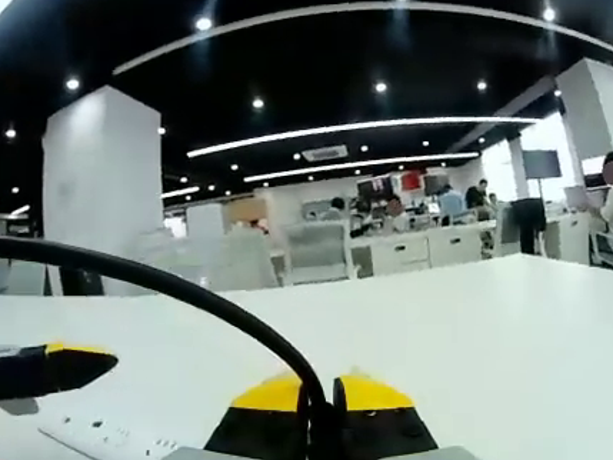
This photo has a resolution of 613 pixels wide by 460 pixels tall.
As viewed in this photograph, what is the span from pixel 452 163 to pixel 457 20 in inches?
130.04

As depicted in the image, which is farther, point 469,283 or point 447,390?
point 469,283

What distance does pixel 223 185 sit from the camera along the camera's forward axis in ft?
16.81

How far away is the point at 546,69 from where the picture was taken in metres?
2.82

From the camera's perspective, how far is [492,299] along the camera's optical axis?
1.240 feet

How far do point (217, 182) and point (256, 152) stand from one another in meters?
0.87

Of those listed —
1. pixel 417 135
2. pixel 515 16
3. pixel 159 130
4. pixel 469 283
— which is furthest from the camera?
pixel 417 135

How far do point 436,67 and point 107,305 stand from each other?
13.796ft

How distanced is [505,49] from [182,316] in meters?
4.21

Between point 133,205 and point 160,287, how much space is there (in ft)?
10.14

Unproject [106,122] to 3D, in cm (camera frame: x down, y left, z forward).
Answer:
(-99.6, 186.9, 223.4)

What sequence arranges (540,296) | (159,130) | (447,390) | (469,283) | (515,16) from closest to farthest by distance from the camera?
1. (447,390)
2. (540,296)
3. (469,283)
4. (515,16)
5. (159,130)

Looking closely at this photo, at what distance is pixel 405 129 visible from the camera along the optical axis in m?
4.77

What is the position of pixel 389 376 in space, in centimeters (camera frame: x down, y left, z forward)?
(12.8, -7.1, 23.6)

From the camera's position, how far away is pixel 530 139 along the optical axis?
4.67m

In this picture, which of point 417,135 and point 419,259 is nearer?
point 419,259

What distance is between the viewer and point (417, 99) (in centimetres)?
421.8

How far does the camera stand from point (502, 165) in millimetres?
4904

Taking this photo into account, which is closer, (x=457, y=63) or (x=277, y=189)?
(x=457, y=63)

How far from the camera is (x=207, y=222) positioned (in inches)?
85.02

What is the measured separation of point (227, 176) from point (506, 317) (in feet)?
17.03

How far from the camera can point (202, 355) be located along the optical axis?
0.33 metres

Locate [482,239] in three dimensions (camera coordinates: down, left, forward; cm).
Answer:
(7.0, -130.5, 198.3)
